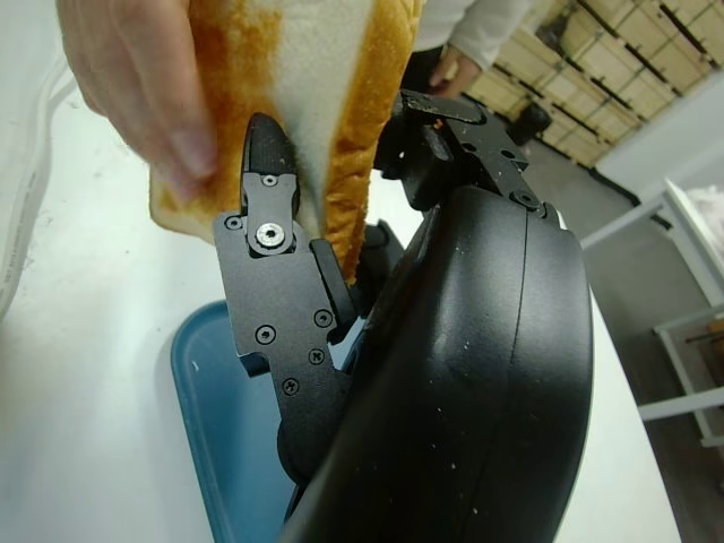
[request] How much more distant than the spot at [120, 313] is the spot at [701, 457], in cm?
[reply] around 170.6 cm
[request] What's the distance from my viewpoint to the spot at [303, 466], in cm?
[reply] around 6.2 cm
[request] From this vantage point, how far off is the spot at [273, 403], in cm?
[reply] around 21.8 cm
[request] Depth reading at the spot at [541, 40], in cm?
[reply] around 247.2 cm
